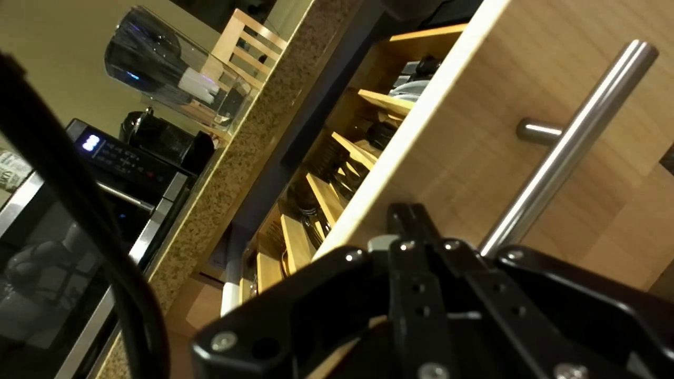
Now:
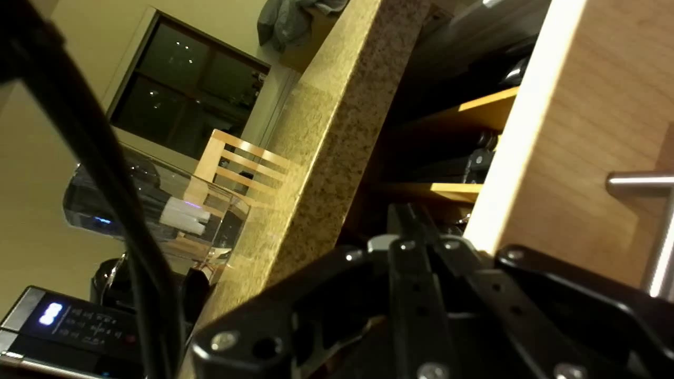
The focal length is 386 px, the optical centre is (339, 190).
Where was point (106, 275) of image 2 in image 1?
[133, 123]
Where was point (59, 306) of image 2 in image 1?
[97, 138]
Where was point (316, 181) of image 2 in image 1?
[278, 74]
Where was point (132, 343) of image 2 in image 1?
[151, 177]
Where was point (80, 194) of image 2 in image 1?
[117, 52]
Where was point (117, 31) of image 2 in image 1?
out of view
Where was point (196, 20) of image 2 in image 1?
out of view
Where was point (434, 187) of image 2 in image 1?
[362, 94]
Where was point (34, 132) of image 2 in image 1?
out of view
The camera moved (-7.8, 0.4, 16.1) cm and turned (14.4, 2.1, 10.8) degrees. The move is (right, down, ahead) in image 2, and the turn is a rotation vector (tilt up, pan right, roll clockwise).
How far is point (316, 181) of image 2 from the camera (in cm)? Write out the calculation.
Match in image 1: (278, 74)
Lens distortion: small
With the camera's turn undone = (278, 74) rotated by (-14.4, -2.1, -10.8) degrees = (255, 188)
Disparity in x = 255 - 316 = -61 px
Pixels from centre = 255 - 339 = -84 px
Depth = (focal length × move right - pixels from centre × move ahead) / disparity = (386 × (-7.8) - (-84) × 16.1) / (-61) = (-3010.8 - (-1352.4)) / (-61) = -1658.4 / (-61) = 27.2 cm
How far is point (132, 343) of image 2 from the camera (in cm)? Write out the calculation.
Match in image 1: (151, 177)
Lens distortion: small
With the camera's turn undone = (151, 177) rotated by (-14.4, -2.1, -10.8) degrees = (136, 315)
Disparity in y = 315 - 343 = -28 px
Pixels from centre = 315 - 190 = 125 px
Depth = (focal length × move down - pixels from centre × move ahead) / disparity = (386 × 0.4 - 125 × 16.1) / (-28) = (154.4 - 2012.5) / (-28) = -1858.1 / (-28) = 66.4 cm
